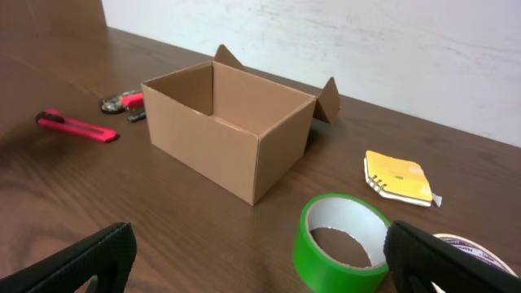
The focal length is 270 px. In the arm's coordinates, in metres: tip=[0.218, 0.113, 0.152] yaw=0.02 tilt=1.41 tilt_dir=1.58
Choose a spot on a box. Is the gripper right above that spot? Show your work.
Box: pixel (230, 106)
Going straight down, the gripper lands: below the image
Error right in the image ≈ -0.041 m
Error up in the image ≈ 0.349 m
Image right, in the arm's axes = (cos(yaw), sin(yaw)) = (cos(0.02), sin(0.02)) = (1.000, 0.020)
Image up, in the arm's axes = (-sin(yaw), cos(yaw)) = (-0.020, 1.000)
Move = error right × image right + error up × image up = -0.041 × (1.000, 0.020) + 0.349 × (-0.020, 1.000) = (-0.048, 0.348) m
Goal = tip + move = (0.218, 0.113) + (-0.048, 0.348) = (0.170, 0.461) m
Length of the move = √((-0.048)² + 0.348²) = 0.351 m
Lined up (within 0.02 m)? 0.351 ≥ 0.02, so no
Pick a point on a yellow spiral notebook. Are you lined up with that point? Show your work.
Yellow spiral notebook: pixel (395, 176)
Going straight down, the gripper lands: below the image
Error right in the image ≈ 0.193 m
Error up in the image ≈ 0.213 m
Image right, in the arm's axes = (cos(yaw), sin(yaw)) = (cos(0.02), sin(0.02)) = (1.000, 0.020)
Image up, in the arm's axes = (-sin(yaw), cos(yaw)) = (-0.020, 1.000)
Move = error right × image right + error up × image up = 0.193 × (1.000, 0.020) + 0.213 × (-0.020, 1.000) = (0.189, 0.217) m
Goal = tip + move = (0.218, 0.113) + (0.189, 0.217) = (0.407, 0.330) m
Length of the move = √(0.189² + 0.217²) = 0.288 m
Lined up (within 0.02 m)? 0.288 ≥ 0.02, so no
